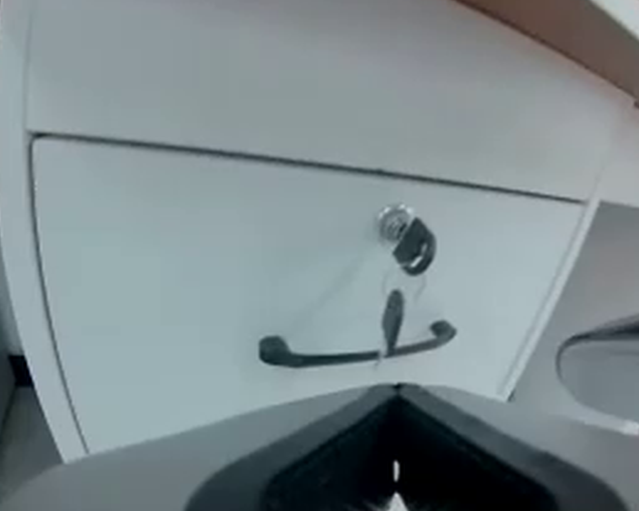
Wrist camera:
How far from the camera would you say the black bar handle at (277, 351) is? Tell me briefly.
About 17.8 centimetres.
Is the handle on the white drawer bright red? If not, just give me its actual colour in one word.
Black
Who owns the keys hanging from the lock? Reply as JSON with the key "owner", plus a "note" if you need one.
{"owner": null, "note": "The photo can't show who owns the keys."}
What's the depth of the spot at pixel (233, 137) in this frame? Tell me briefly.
Close to 13.2 centimetres.
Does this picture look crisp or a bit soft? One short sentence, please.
The picture looks a bit soft and blurry.
